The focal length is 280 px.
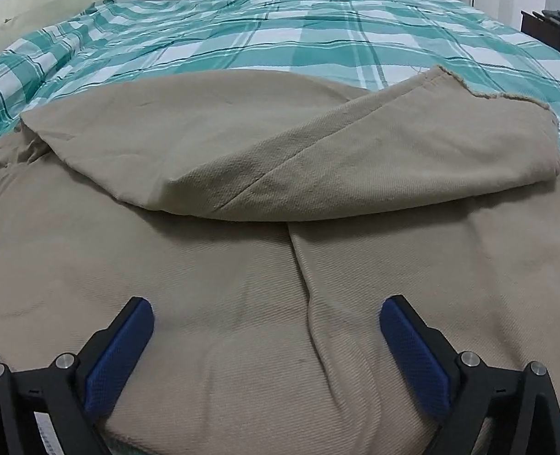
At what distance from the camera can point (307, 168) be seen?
0.418 feet

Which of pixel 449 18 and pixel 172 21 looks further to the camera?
pixel 172 21

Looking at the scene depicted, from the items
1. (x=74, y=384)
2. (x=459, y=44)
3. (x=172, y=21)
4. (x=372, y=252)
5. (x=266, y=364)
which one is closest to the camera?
(x=74, y=384)

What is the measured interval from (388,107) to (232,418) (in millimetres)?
177

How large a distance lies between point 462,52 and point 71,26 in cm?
125.3

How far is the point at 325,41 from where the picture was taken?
30.2 cm

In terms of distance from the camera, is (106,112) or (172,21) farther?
(172,21)

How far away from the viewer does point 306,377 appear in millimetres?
91

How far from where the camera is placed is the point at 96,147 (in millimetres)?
191

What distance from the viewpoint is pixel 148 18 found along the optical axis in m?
0.877

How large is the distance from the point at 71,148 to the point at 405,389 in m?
0.288

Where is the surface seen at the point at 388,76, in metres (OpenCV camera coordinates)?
(0.103, -0.139, 0.222)

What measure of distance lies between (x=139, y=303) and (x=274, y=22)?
49.2cm

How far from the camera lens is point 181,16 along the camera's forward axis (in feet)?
2.502

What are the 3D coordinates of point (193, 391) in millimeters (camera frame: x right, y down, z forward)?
(-30, 59, 86)

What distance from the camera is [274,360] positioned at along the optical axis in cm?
9.7

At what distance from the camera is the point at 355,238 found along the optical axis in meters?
0.127
